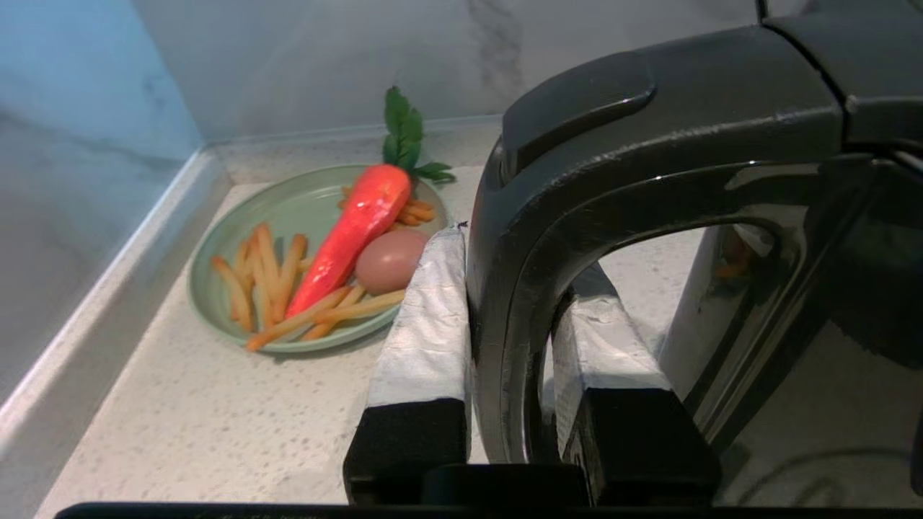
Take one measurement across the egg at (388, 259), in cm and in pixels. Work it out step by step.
Actual size ≈ 5.3 cm
Endpoints: (372, 294), (404, 226)
Apparent size = √((404 − 372)² + (294 − 226)²) = 75 px
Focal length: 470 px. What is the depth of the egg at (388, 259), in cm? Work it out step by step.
Distance = focal length × actual size ÷ apparent size = 470 × 5.3 ÷ 75 = 33.2 cm
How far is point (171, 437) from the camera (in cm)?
28.2
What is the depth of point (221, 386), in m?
0.305
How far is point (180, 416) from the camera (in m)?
0.292
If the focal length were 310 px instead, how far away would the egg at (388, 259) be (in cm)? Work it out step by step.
Distance = focal length × actual size ÷ apparent size = 310 × 5.3 ÷ 75 = 21.9 cm
